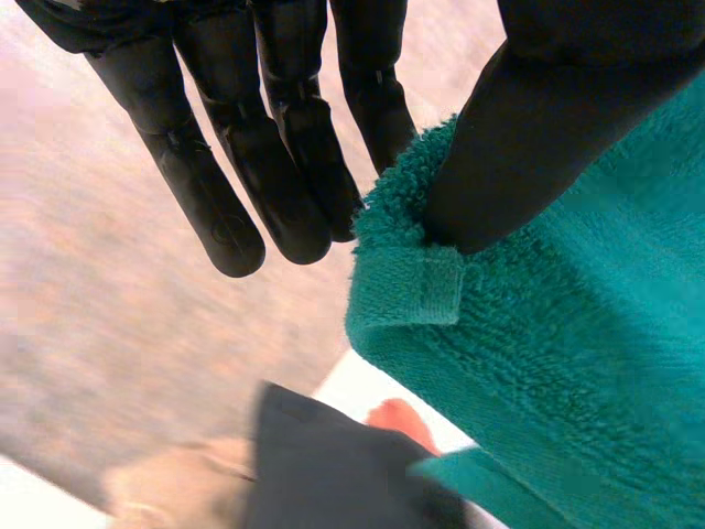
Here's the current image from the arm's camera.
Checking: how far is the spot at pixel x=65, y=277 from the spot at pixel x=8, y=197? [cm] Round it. 12 centimeters.
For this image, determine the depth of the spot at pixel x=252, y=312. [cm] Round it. 68 centimeters.
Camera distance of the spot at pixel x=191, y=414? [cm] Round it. 65 centimeters.
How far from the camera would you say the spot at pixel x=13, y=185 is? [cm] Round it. 57 centimeters.
